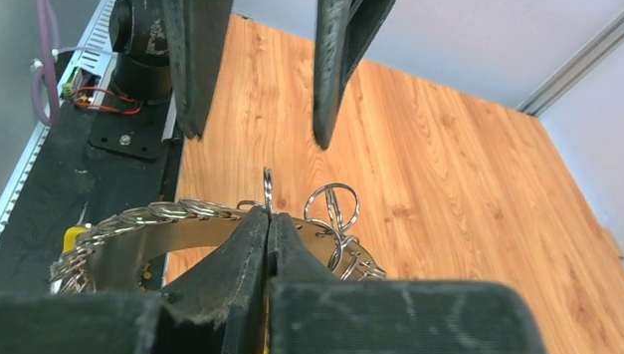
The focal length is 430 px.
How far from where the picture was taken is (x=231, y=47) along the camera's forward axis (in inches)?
23.98

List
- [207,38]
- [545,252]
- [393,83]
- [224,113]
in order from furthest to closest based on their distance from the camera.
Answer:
[393,83], [545,252], [224,113], [207,38]

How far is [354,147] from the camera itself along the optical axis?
0.59 meters

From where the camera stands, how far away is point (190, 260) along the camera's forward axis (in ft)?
1.30

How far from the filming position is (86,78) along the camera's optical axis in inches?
18.08

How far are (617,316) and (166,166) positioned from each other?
63.7cm

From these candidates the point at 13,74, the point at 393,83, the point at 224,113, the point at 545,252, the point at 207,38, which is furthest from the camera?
the point at 393,83

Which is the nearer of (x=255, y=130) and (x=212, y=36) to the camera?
(x=212, y=36)

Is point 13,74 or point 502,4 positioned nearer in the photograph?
point 13,74

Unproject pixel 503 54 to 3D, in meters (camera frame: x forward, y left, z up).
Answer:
(0.839, -0.368, 0.237)

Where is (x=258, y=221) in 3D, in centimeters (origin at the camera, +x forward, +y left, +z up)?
(12.8, 1.6, -1.3)

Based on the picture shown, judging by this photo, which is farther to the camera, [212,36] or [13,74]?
[13,74]

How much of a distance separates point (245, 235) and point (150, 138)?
368 mm

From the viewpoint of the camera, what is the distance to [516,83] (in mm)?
897

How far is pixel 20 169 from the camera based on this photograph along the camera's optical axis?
368 millimetres

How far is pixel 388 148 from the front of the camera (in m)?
0.62

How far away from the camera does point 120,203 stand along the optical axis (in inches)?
15.35

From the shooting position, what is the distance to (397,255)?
0.51 metres

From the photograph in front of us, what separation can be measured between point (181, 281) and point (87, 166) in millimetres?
367

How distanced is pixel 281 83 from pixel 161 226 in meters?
0.49

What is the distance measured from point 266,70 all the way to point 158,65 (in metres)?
0.21

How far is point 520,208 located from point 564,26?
0.38 meters

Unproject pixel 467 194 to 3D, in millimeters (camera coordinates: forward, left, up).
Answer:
(638, -226, -26)
